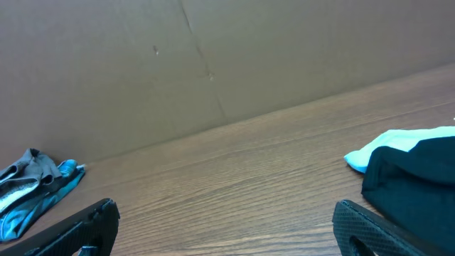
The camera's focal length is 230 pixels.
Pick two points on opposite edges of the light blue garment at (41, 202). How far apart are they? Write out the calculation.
Actual size ≈ 5.5 cm
Endpoints: (32, 192), (47, 209)
Size in the image = √((47 - 32)² + (209 - 192)²) = 23 px
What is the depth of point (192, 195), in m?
0.420
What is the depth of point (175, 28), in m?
0.550
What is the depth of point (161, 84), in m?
0.614
